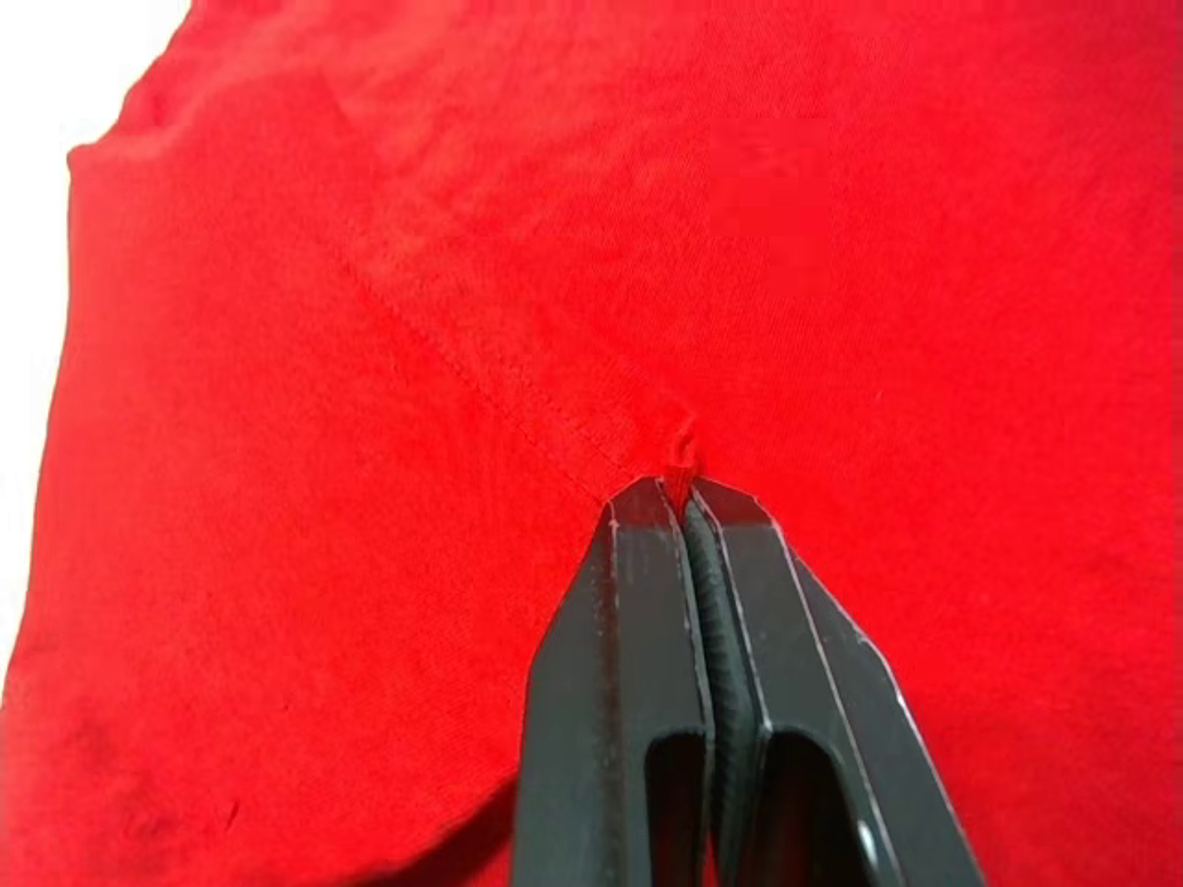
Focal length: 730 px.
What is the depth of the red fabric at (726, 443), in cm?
12.8
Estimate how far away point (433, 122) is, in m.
0.15
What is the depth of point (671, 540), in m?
0.07
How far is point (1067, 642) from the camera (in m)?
0.09
